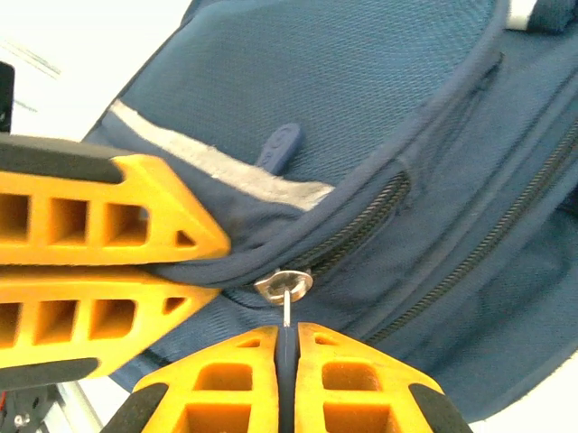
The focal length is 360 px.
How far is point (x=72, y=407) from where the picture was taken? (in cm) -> About 32.2cm
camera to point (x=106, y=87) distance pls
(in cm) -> About 45.3cm
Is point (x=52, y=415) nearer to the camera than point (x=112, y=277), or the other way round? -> Point (x=112, y=277)
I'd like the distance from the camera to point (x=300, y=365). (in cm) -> About 7.0cm
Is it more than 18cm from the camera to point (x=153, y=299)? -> No
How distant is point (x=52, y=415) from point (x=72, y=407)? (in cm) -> About 3.1cm
